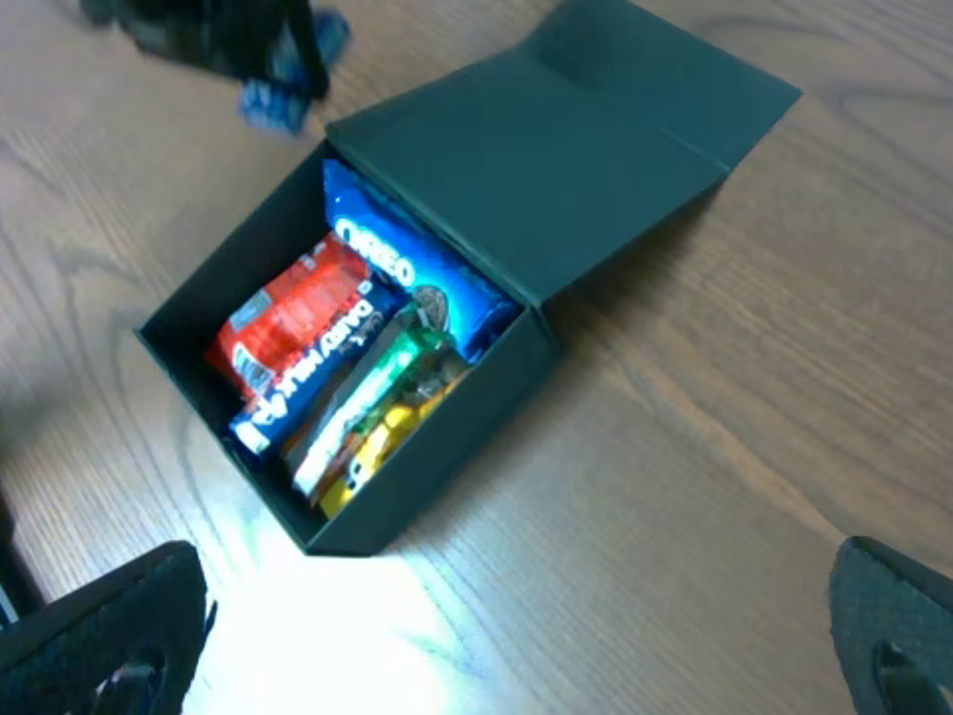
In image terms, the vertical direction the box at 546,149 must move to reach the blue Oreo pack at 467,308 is down.
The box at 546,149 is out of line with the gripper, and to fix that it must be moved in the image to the left.
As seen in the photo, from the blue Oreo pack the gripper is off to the right.
